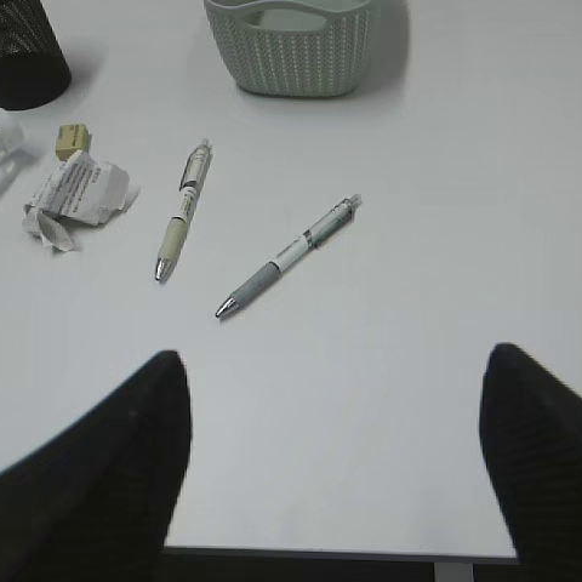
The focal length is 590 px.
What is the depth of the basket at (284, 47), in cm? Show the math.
Physical span ≈ 12.8 cm
Edges: (218, 48), (371, 48)
Span in the image = 371 - 218 = 153 px
Distance from the camera = focal length × physical span / span in the image = 590 × 12.8 / 153 = 49.4 cm
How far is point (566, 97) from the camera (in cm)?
52.6
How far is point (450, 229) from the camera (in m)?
0.436
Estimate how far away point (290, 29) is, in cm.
47.0
